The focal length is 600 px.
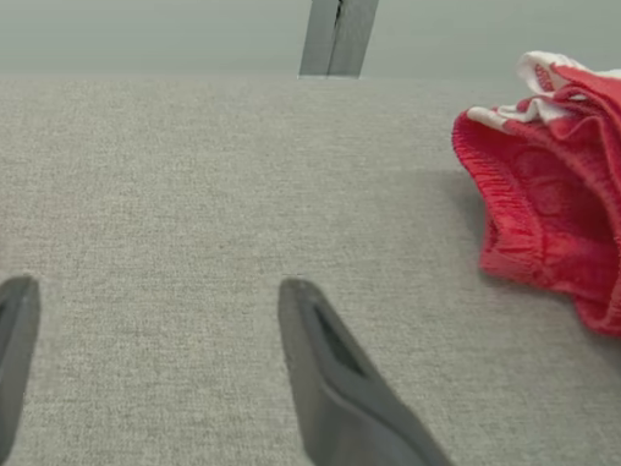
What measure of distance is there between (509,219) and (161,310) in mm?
136

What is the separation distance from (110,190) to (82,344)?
3.75 inches

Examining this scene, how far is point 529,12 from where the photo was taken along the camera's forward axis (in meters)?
0.774

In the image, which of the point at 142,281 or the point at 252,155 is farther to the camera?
the point at 252,155

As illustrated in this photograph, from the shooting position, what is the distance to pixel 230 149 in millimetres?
316

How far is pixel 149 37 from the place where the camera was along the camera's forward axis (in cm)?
66.0

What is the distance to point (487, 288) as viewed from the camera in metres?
0.259

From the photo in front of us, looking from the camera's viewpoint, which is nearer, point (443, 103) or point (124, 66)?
point (443, 103)

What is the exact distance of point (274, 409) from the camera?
0.635 ft

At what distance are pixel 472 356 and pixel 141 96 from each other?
24.5cm

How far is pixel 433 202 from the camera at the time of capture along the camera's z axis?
0.303 m

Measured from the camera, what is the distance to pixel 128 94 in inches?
14.44

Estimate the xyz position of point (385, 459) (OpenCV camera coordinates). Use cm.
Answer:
(0.9, 2.7, 7.4)

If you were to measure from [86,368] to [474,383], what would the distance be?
131mm

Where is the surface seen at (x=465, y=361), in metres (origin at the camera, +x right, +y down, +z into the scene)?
(0.052, 0.045, 0.226)

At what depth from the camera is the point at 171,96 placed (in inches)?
14.58

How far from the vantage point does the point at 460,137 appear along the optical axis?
0.271 m

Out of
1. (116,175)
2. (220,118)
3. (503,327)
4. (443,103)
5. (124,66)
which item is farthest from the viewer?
(124,66)

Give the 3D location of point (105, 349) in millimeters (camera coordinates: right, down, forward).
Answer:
(-69, 40, 195)

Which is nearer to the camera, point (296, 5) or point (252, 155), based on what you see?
point (252, 155)

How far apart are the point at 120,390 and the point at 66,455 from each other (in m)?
0.028

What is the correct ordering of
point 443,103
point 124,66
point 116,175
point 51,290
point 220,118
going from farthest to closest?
point 124,66
point 443,103
point 220,118
point 116,175
point 51,290

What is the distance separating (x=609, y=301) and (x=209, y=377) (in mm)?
142
